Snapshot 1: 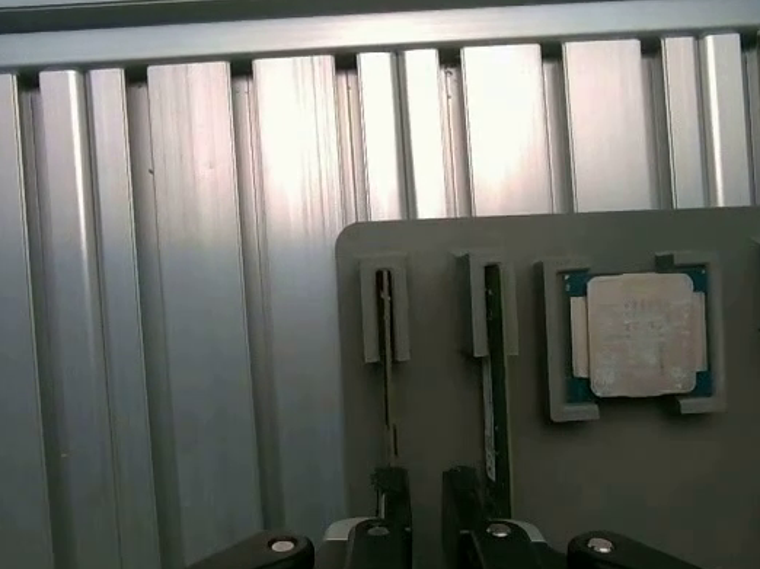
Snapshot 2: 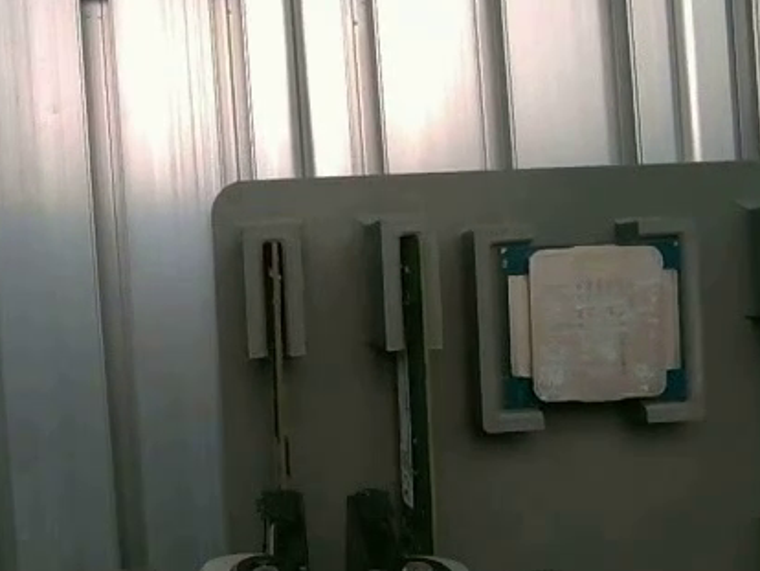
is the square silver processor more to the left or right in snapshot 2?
right

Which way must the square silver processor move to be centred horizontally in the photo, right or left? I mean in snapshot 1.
left

